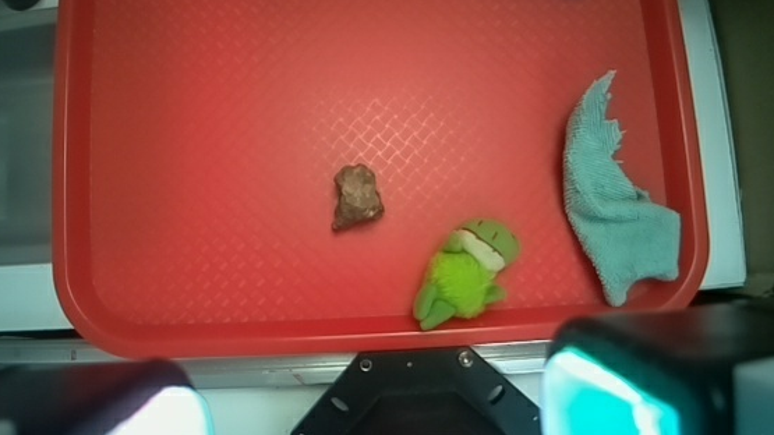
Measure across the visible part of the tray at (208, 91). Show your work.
Actual size ≈ 40.5 cm
Edges: (54, 132), (690, 101)
Size in pixels = sqrt((690 - 54)^2 + (132 - 101)^2) = 637 px
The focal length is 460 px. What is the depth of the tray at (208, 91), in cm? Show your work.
Depth = focal length * actual size / size in pixels = 460 * 40.5 / 637 = 29.2 cm
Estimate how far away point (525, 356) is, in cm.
28.3
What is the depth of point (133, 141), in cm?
29.0
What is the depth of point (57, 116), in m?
0.275
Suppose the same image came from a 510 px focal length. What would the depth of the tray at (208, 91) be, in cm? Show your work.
Depth = focal length * actual size / size in pixels = 510 * 40.5 / 637 = 32.4 cm
